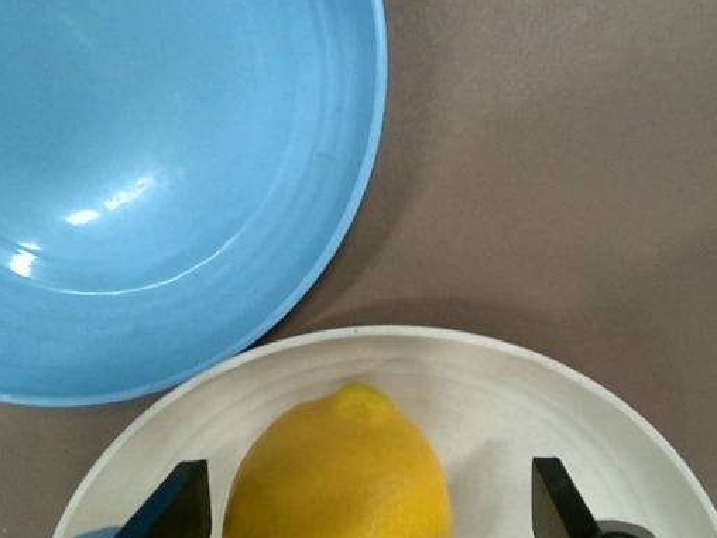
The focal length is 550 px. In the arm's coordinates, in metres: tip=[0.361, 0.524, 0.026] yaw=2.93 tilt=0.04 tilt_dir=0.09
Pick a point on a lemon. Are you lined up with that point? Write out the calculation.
Lemon: at (340, 507)
Going straight down, the gripper lands at: (371, 467)
Gap right in the picture ≈ -0.005 m
Gap up in the picture ≈ 0.004 m
Picture right, in the arm's axes = (cos(yaw), sin(yaw)) = (cos(2.93), sin(2.93)) = (-0.978, 0.210)
Picture up, in the arm's axes = (-sin(yaw), cos(yaw)) = (-0.210, -0.978)
Move = gap right × picture right + gap up × picture up = -0.005 × (-0.978, 0.210) + 0.004 × (-0.210, -0.978) = (0.004, -0.005) m
Goal = tip + move = (0.361, 0.524) + (0.004, -0.005) = (0.365, 0.519) m
Distance to move = √(0.004² + (-0.005)²) = 0.006 m
Lined up (within 0.02 m)? 0.006 < 0.02, so yes
